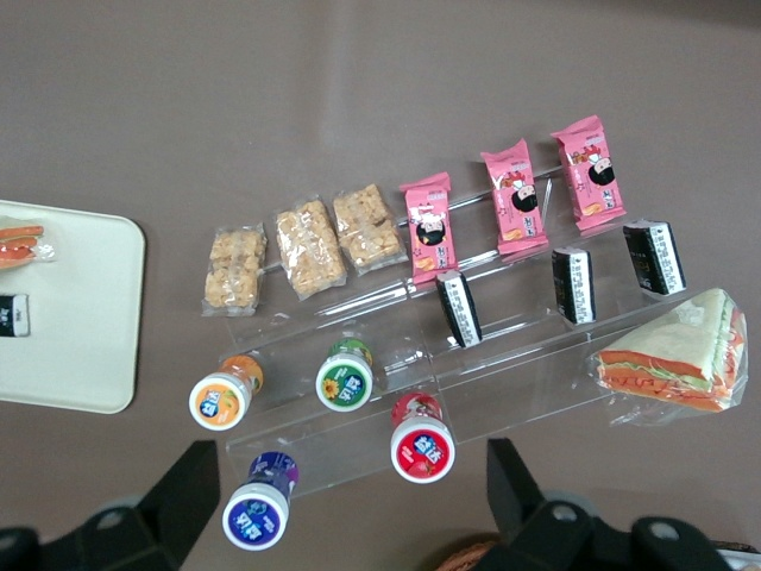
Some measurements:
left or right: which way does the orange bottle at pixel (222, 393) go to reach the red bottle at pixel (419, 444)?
right
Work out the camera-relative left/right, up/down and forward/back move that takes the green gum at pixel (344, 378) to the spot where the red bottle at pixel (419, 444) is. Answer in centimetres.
6.9 cm to the right, then 4.3 cm down, then 6.2 cm back
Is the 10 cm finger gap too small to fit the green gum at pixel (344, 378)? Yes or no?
no
